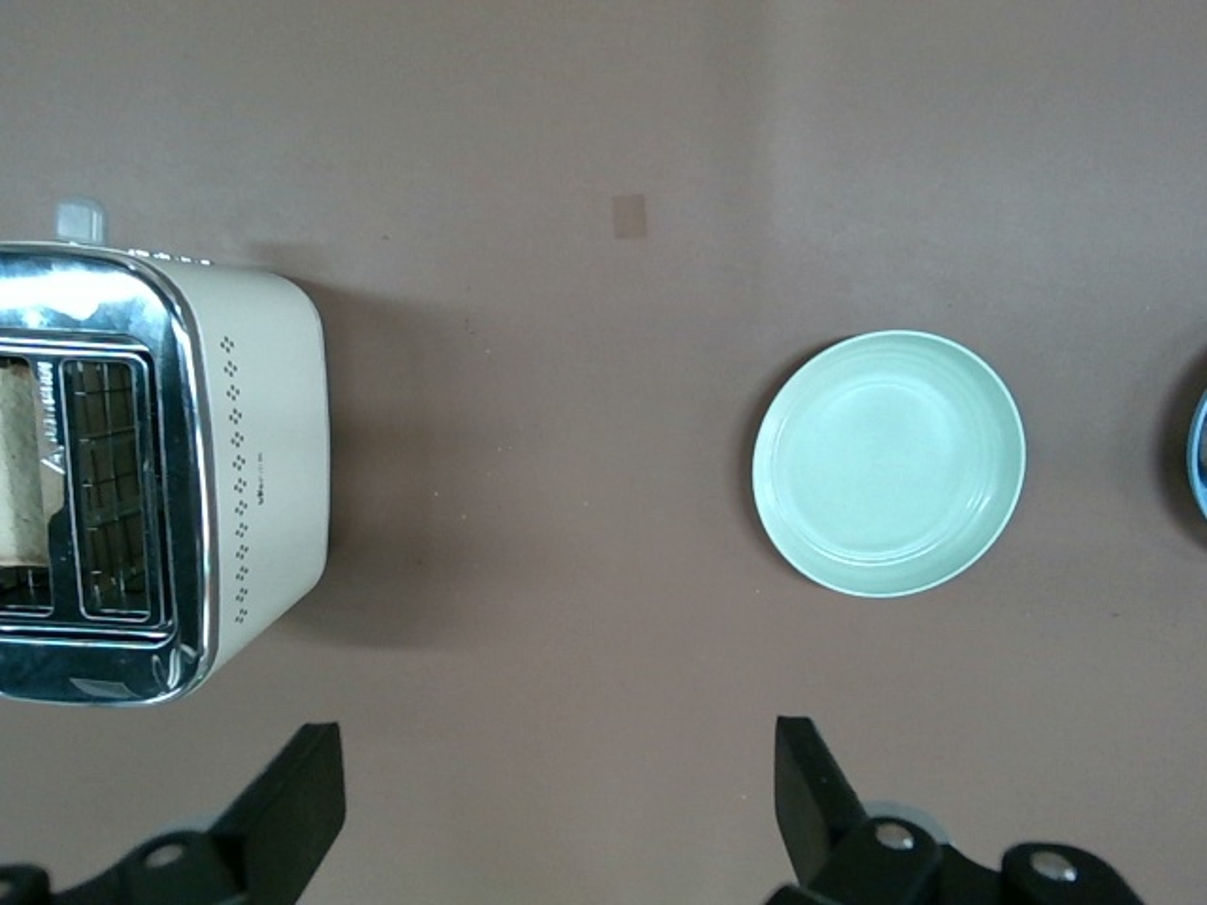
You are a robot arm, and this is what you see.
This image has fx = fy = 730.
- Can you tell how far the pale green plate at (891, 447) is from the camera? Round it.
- 54 centimetres.
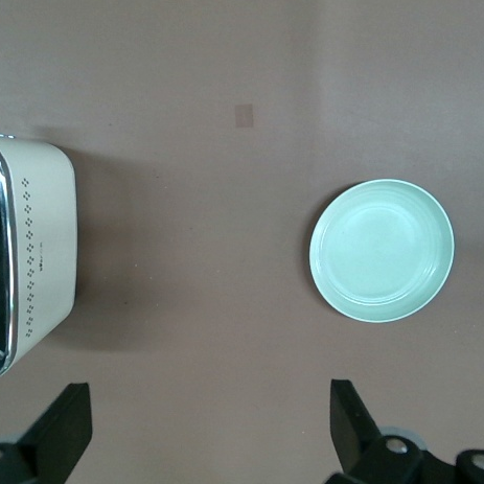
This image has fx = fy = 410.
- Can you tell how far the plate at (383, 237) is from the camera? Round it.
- 56 centimetres.
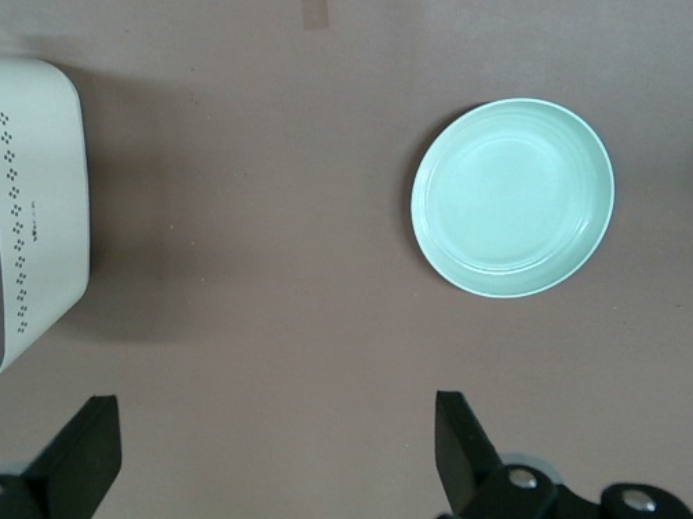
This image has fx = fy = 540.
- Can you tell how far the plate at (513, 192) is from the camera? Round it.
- 53 centimetres.
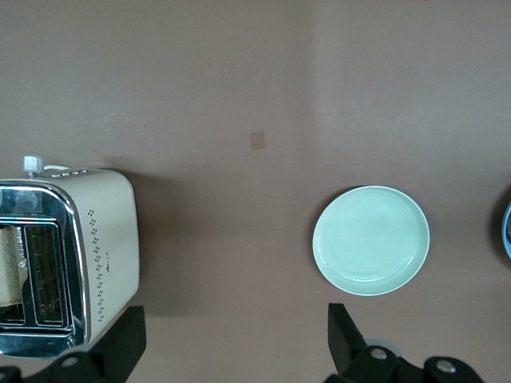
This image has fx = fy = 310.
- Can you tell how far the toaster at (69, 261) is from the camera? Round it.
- 39 centimetres.
